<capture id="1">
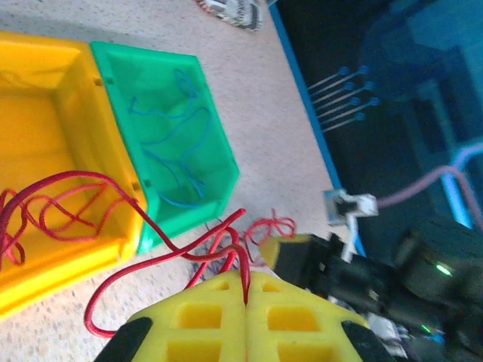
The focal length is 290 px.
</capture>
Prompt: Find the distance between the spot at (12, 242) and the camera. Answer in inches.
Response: 8.2

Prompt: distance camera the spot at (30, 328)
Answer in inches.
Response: 8.8

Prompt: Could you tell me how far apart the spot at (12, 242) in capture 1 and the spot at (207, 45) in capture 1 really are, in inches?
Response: 15.1

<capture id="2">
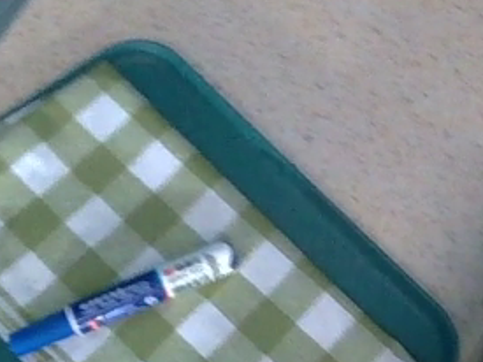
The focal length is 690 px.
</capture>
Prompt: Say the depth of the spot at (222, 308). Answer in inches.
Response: 15.6

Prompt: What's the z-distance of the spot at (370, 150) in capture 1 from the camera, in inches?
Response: 26.0

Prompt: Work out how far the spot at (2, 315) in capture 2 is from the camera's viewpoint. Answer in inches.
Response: 15.6

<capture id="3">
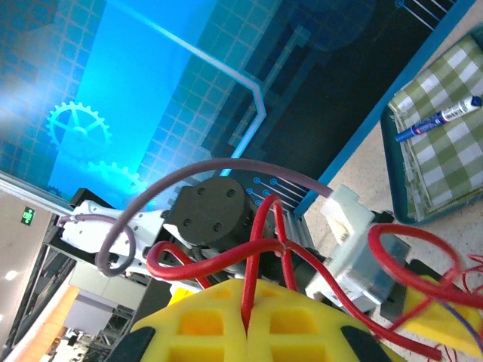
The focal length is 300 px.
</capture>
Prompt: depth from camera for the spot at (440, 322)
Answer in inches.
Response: 7.9

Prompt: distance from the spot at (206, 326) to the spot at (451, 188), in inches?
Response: 16.0

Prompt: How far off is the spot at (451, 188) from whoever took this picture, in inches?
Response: 14.6

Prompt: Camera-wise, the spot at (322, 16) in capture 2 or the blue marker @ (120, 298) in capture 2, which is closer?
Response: blue marker @ (120, 298) in capture 2

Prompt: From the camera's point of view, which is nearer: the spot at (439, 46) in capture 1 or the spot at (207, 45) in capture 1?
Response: spot at (207, 45) in capture 1

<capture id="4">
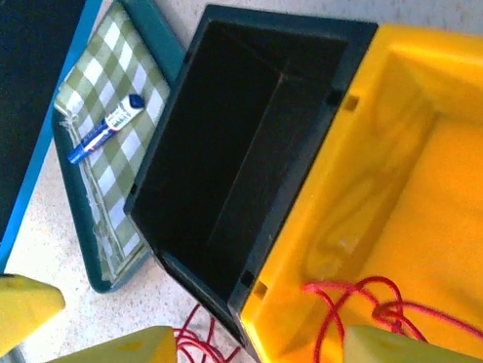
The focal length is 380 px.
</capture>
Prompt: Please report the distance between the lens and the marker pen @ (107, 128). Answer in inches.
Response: 15.9

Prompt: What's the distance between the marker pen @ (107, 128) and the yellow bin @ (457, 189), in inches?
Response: 13.1

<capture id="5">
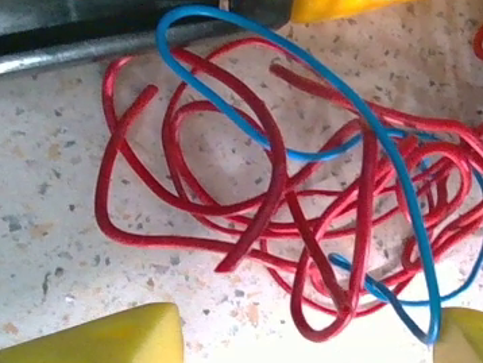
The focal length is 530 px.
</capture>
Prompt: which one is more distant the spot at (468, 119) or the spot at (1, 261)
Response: spot at (468, 119)

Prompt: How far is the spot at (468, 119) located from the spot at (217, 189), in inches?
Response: 3.3

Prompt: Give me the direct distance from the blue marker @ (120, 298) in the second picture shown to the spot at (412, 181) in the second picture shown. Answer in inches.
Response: 7.7

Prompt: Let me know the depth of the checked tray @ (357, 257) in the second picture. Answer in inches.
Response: 16.2

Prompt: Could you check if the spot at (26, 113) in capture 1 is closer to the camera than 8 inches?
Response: no

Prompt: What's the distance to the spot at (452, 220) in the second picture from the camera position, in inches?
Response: 16.8

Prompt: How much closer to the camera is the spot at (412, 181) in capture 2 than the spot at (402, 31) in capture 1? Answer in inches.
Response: 5.3

